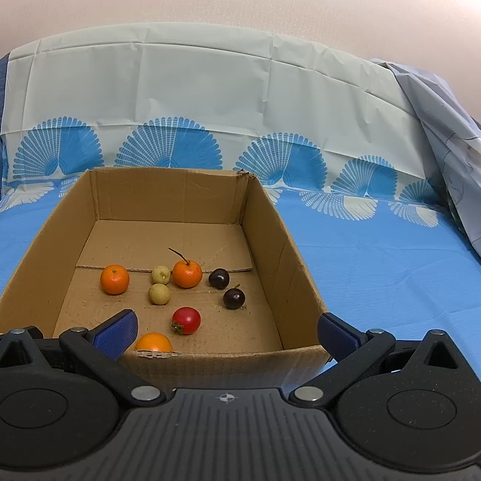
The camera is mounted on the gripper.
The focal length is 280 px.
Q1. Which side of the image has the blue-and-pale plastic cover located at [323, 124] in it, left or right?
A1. Right.

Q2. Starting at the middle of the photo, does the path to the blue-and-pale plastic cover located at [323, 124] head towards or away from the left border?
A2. Away from.

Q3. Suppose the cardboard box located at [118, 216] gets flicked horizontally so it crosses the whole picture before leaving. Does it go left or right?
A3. Right.

